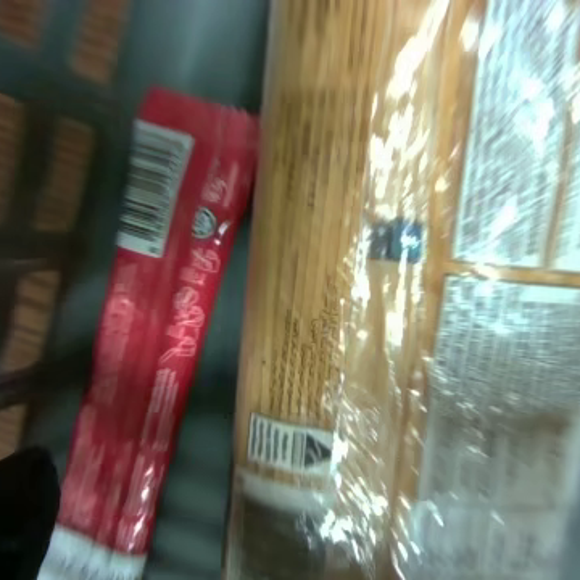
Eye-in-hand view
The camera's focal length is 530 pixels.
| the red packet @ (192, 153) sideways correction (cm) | left by 3.5 |
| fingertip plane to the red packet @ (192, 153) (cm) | 7.2 |
